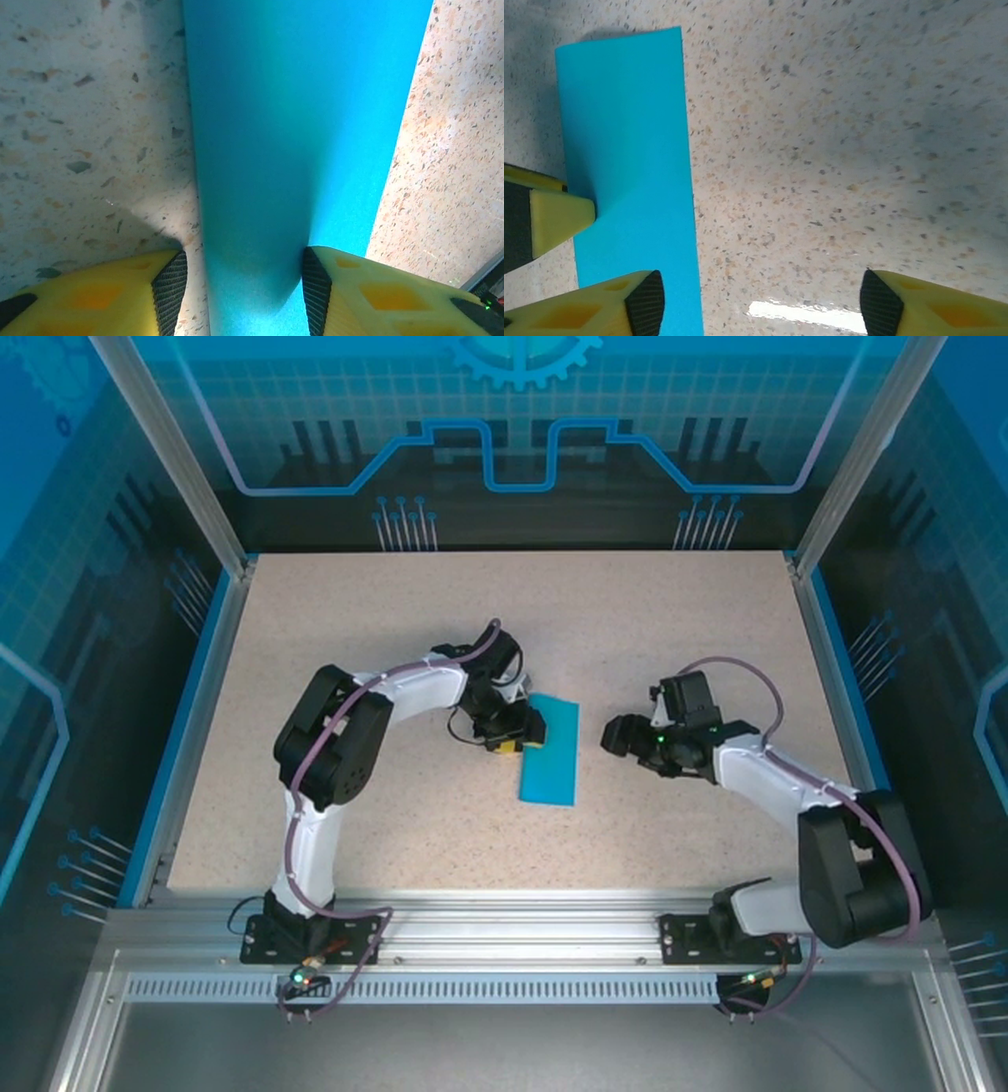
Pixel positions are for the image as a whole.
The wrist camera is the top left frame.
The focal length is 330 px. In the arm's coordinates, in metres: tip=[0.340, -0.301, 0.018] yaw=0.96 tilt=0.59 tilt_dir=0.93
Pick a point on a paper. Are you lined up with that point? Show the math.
Paper: at (303, 91)
Spot straight below the gripper: (240, 261)
Offset right in the image ≈ 0.016 m
Offset up in the image ≈ 0.049 m
Image right, in the arm's axes = (cos(yaw), sin(yaw)) = (cos(0.96), sin(0.96)) = (0.574, 0.819)
Image up, in the arm's axes = (-sin(yaw), cos(yaw)) = (-0.819, 0.574)
Move = offset right × image right + offset up × image up = 0.016 × (0.574, 0.819) + 0.049 × (-0.819, 0.574) = (-0.031, 0.041) m
New position = tip + move = (0.340, -0.301) + (-0.031, 0.041) = (0.309, -0.260) m
Length of the move = √((-0.031)² + 0.041²) = 0.051 m
Lined up (within 0.02 m)? 0.051 ≥ 0.02, so no
